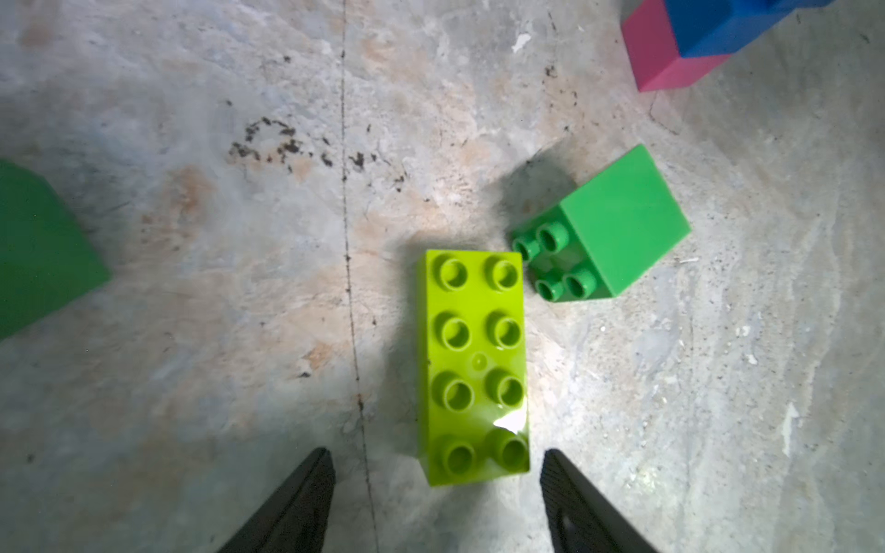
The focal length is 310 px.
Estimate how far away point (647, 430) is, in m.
0.126
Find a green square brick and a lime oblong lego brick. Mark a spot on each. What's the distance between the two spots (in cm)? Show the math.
Green square brick: pixel (609, 229), depth ≈ 9.6 cm
Lime oblong lego brick: pixel (474, 367), depth ≈ 9.3 cm
Offset in the image plane ≈ 5.7 cm
Depth offset = 9.6 - 9.3 = 0.3 cm
Total distance = √(offset in the image plane² + depth offset²) = √(5.7² + 0.3²) = 5.7 cm
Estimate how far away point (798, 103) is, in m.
0.166
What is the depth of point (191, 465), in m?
0.090
